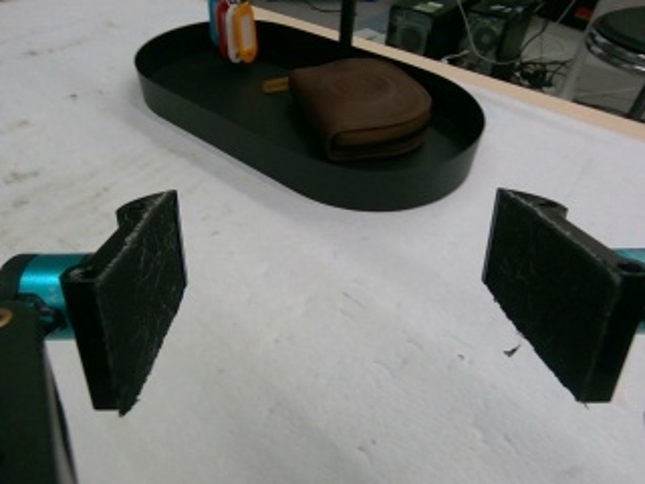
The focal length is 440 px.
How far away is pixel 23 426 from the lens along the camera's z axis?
48 millimetres

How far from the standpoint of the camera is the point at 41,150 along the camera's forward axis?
0.993 feet

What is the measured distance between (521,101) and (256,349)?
0.32 meters

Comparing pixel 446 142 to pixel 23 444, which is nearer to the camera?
pixel 23 444

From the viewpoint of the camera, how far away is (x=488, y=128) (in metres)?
0.35

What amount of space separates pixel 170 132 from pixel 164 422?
0.739 feet

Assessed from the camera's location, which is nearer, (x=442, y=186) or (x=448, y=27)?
(x=442, y=186)

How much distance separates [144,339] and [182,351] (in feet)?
0.38

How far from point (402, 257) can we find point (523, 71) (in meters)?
1.88

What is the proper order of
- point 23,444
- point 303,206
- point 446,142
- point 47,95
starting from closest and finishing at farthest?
1. point 23,444
2. point 303,206
3. point 446,142
4. point 47,95

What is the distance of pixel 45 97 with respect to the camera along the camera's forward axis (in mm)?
359

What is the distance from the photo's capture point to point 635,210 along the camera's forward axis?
0.920 ft

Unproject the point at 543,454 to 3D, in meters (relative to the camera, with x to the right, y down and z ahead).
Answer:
(0.084, 0.081, 0.171)

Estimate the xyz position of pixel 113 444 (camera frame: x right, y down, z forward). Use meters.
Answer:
(-0.080, 0.078, 0.164)

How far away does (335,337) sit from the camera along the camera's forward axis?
20.4 centimetres

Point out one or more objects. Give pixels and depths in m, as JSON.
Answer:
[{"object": "wallet", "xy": [361, 107], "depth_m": 0.300}]

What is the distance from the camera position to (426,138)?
1.081ft

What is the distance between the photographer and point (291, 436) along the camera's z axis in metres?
0.17
